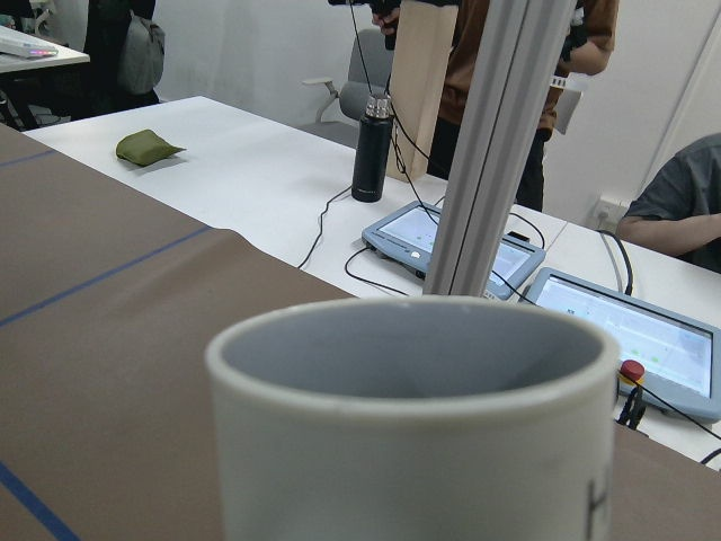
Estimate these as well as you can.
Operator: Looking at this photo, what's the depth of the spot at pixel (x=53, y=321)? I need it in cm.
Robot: 59.7 cm
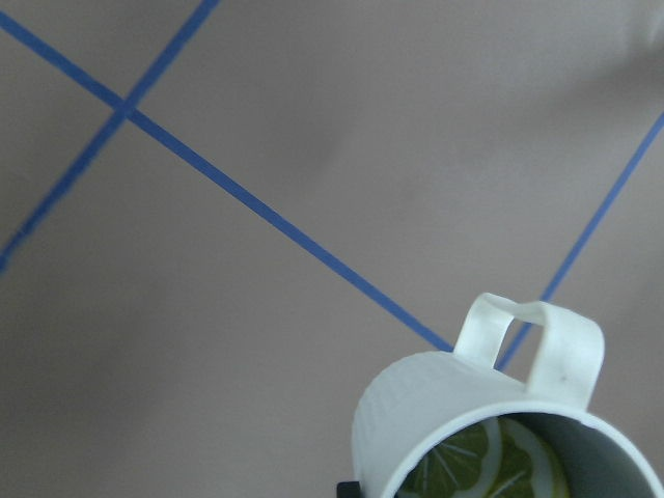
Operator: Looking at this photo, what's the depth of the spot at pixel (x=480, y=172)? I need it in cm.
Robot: 44.2 cm
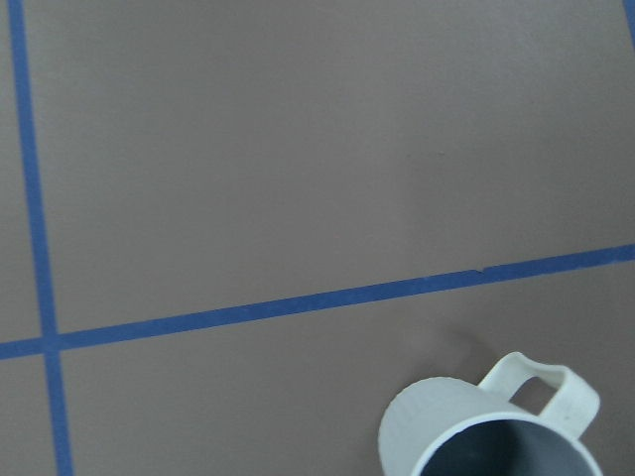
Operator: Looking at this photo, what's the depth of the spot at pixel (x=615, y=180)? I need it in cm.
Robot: 29.2 cm
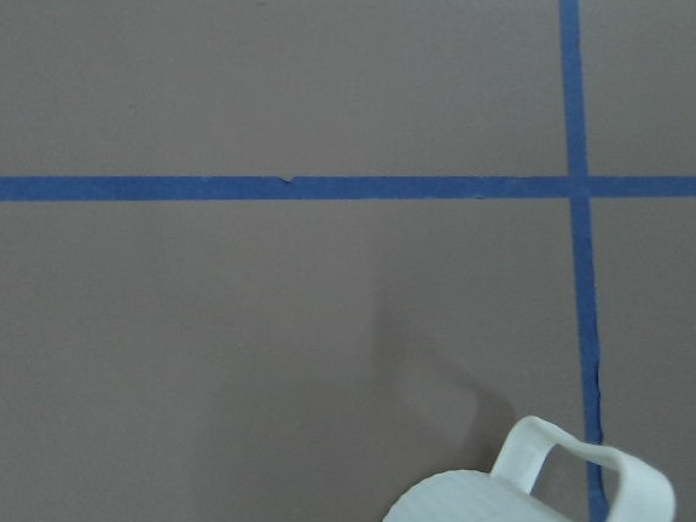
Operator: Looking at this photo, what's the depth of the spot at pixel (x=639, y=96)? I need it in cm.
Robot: 26.8 cm
